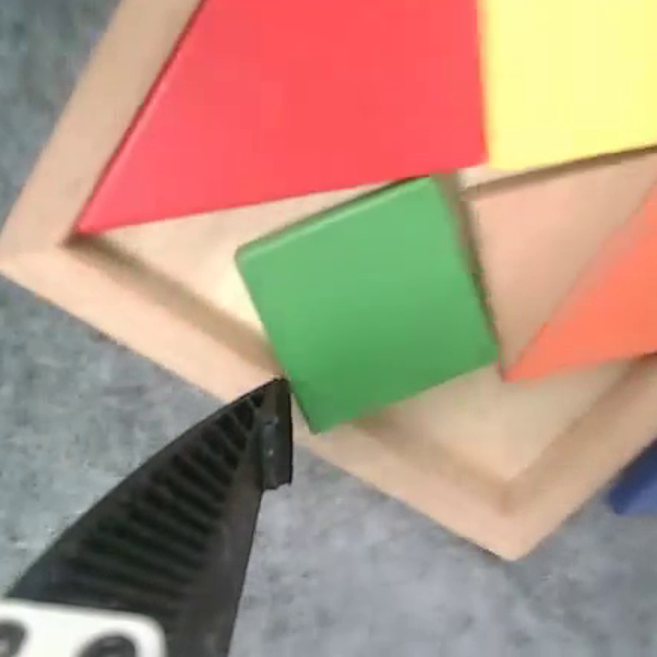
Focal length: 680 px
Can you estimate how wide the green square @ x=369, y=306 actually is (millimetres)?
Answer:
40
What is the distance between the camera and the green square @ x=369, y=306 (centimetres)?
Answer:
12.3
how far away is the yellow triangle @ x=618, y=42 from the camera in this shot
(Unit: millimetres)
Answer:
107
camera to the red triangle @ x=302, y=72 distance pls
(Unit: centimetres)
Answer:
10.6
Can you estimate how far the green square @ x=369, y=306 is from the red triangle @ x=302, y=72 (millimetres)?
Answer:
42
